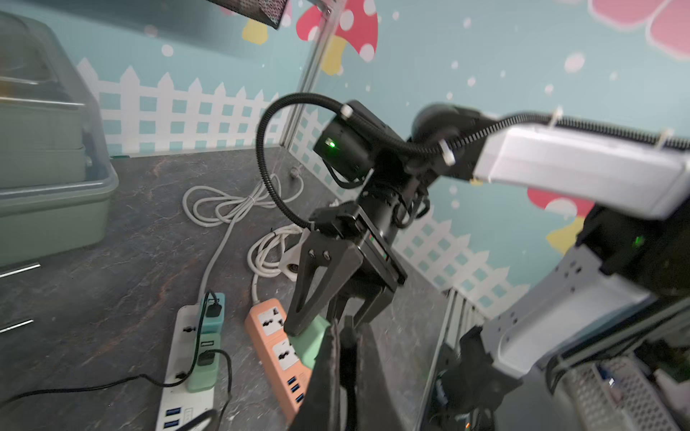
What is the Euclidean distance from the gripper fingertips to the green charger block at (202, 379), in cm? Tell me briefly.
approx 24 cm
The white power strip at (183, 406) is the target. How far do I shift sideways and vertically to align, in cm? Tell me briefly.
Correction is 17 cm to the left and 20 cm down.
what is distance of the white power strip at (183, 406) to the camera
Give it in cm. Tell me briefly.
The depth is 25 cm.
